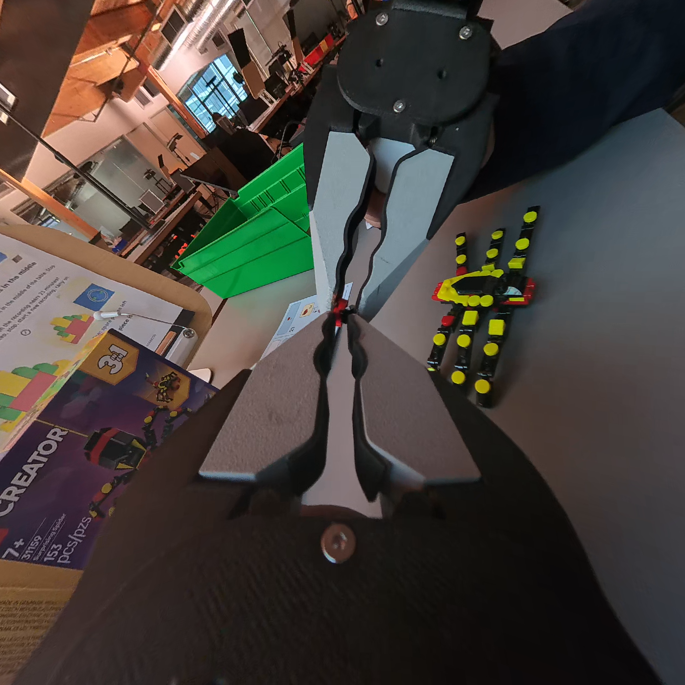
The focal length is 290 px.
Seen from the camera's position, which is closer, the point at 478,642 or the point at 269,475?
the point at 478,642

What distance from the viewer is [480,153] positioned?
138mm

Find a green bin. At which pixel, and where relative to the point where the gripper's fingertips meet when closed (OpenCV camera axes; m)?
[259, 244], offset (-0.112, -0.118, 0.238)

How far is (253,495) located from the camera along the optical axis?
0.062 meters

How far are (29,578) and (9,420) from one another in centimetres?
14.5

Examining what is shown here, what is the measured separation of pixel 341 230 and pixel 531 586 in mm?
144

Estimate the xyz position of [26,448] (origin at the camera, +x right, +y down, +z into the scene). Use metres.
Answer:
(-0.191, 0.064, 0.174)

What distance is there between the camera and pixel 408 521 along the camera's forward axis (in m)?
0.053

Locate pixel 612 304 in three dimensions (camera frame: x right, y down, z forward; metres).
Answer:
(0.153, -0.022, 0.163)

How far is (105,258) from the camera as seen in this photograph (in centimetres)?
34.6

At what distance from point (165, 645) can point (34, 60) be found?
597.1 centimetres

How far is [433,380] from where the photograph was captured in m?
0.091

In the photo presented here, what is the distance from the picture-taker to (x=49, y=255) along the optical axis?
316 millimetres

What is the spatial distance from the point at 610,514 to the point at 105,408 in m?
0.298

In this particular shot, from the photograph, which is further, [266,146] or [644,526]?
[266,146]

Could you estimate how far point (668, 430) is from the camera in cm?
12.2

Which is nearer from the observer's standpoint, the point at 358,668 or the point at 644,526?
the point at 358,668

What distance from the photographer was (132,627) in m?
0.041

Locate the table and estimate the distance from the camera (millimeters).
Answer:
[593,370], 150 millimeters
